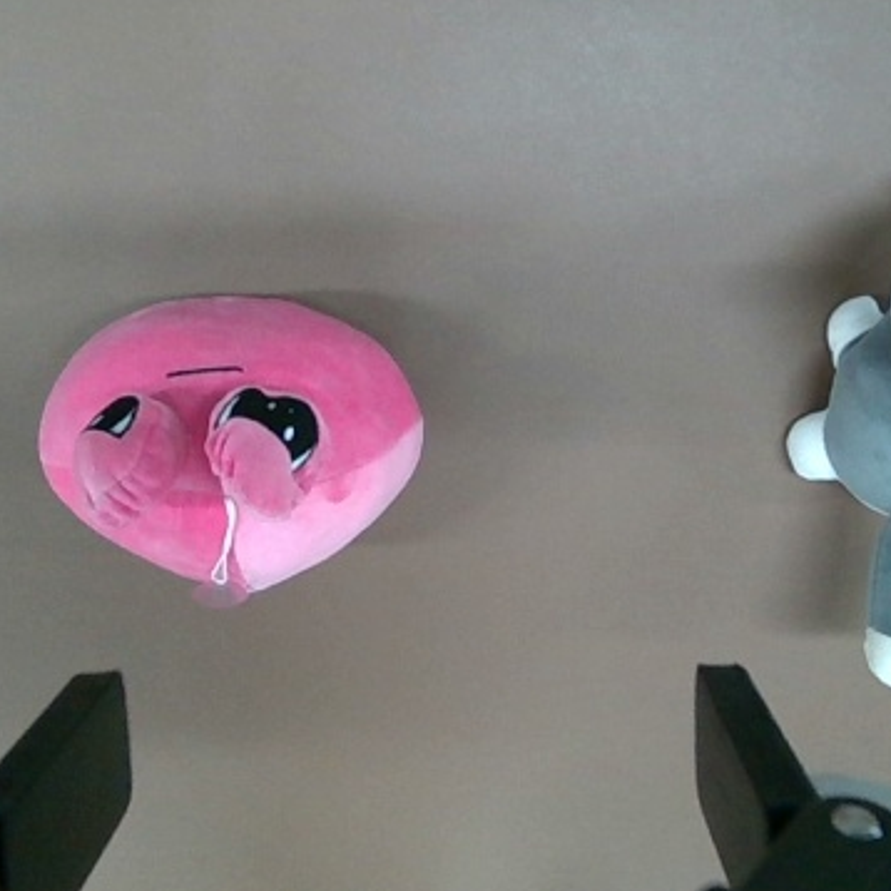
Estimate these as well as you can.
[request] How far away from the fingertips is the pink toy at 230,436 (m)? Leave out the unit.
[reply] 0.238
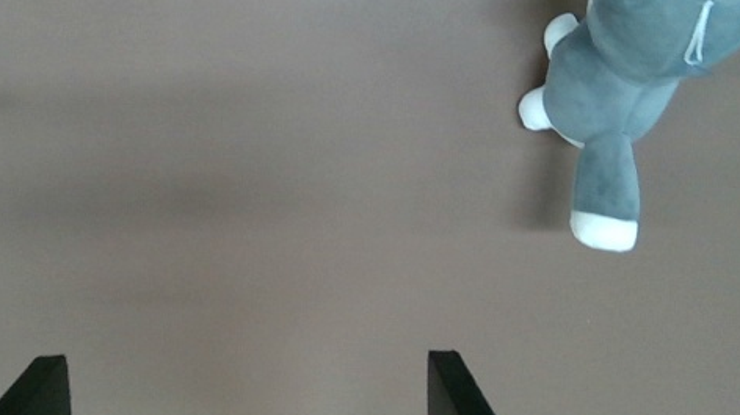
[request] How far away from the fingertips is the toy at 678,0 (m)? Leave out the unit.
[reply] 0.413
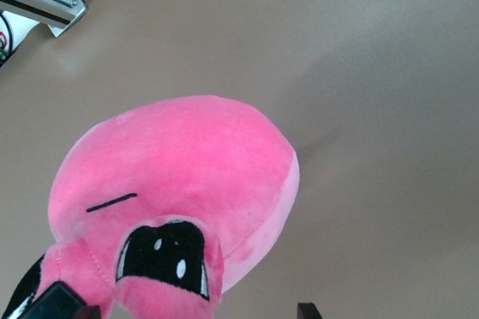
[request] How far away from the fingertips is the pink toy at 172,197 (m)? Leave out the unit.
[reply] 0.092
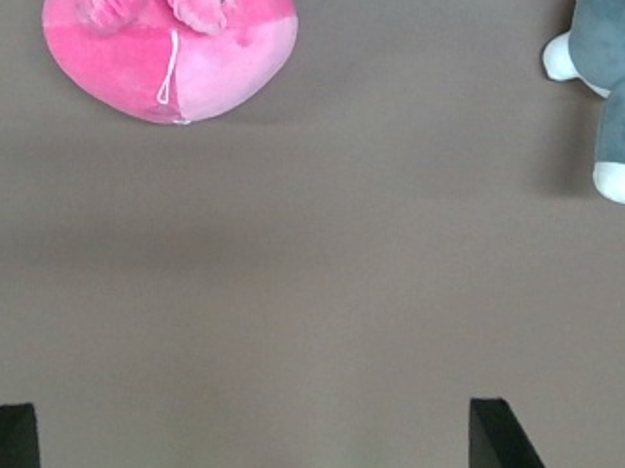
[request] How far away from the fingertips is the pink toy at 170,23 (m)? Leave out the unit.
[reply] 0.362
